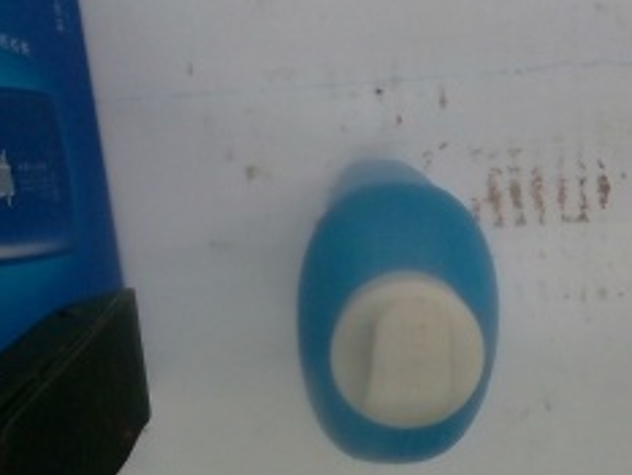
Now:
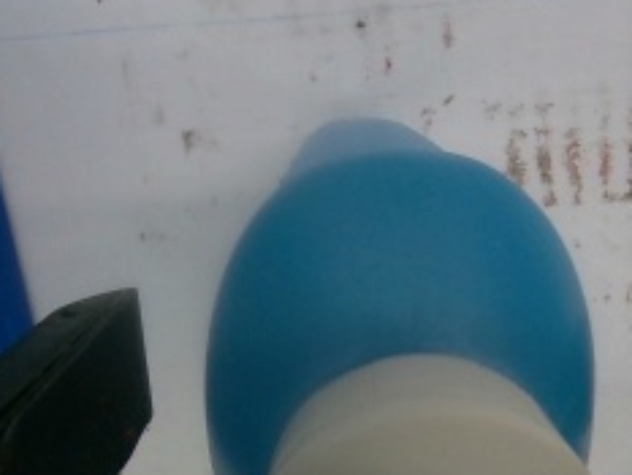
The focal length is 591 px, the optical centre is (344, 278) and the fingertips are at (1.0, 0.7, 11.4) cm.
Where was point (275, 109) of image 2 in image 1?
[314, 152]
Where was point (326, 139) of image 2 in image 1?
[353, 174]
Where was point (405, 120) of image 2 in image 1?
[410, 161]
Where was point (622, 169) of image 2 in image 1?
[575, 198]
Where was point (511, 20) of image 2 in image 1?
[489, 88]
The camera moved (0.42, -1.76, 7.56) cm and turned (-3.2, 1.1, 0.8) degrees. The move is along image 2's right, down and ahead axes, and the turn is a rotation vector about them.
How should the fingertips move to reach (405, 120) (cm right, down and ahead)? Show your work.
Match in image 1: (410, 161)
Lens distortion: small
With the camera's turn undone = (410, 161) rotated by (3.2, -1.1, -0.8) degrees = (397, 126)
Shift in x = 397 - 405 = -8 px, too small to triangulate
Estimated depth ≈ 22.4 cm
Right of the camera = (x - centre x) × depth / focal length = (405 - 344) × 22.4 / 591 = 2.3 cm
Down from the camera = (y - centre y) × depth / focal length = (120 - 278) × 22.4 / 591 = -6.0 cm
Offset = (right, down, depth) - fingertips = (2.3, -6.0, 22.4) - (1.0, 0.7, 11.4) = (1.3, -6.7, 11.0) cm
Between the fingers? no
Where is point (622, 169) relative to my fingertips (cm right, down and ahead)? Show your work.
Match in image 1: (575, 198)
Lens distortion: small
With the camera's turn undone = (575, 198) rotated by (3.2, -1.1, -0.8) degrees = (563, 162)
Shift in x = 563 - 622 = -59 px
Pixels from centre = 563 - 344 = 219 px
Depth = (focal length × move right - pixels from centre × move ahead) / shift = (591 × 0.42 - 219 × 7.56) / (-59) = (248.22 - 1655.64) / (-59) = -1407.42 / (-59) = 23.9 cm
Right of the camera = (x - centre x) × depth / focal length = (622 - 344) × 23.9 / 591 = 11.2 cm
Down from the camera = (y - centre y) × depth / focal length = (169 - 278) × 23.9 / 591 = -4.4 cm
Offset = (right, down, depth) - fingertips = (11.2, -4.4, 23.9) - (1.0, 0.7, 11.4) = (10.2, -5.1, 12.5) cm
Between the fingers? no
